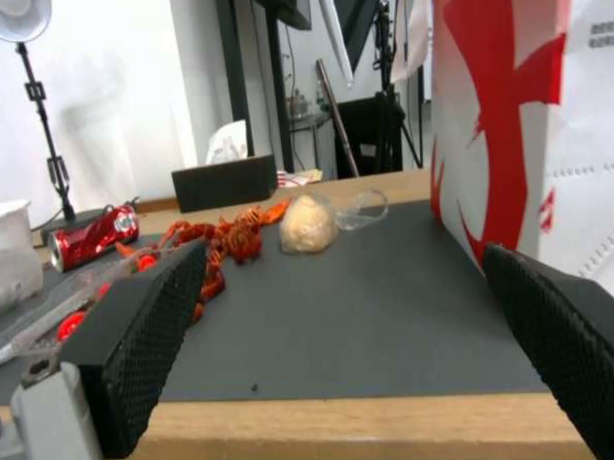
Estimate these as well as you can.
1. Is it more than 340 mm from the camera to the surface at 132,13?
yes
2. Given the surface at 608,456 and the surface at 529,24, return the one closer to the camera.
the surface at 608,456
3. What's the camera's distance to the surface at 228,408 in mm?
239 mm
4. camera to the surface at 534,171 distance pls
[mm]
216 mm
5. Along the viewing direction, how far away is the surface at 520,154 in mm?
230 mm
